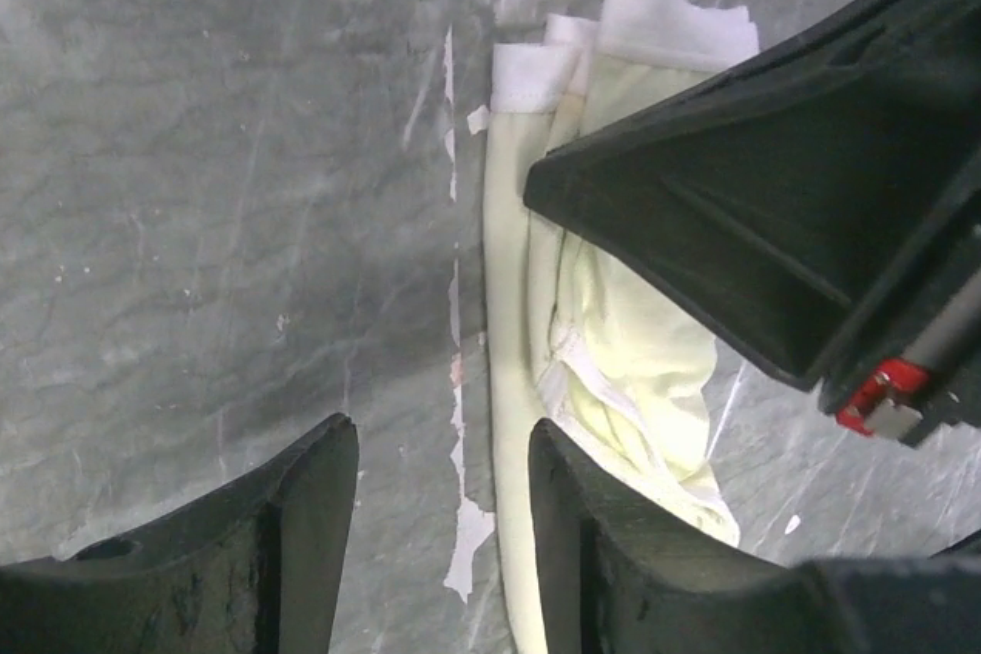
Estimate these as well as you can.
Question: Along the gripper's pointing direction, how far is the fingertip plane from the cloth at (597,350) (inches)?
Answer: 1.7

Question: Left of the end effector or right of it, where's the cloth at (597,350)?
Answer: right

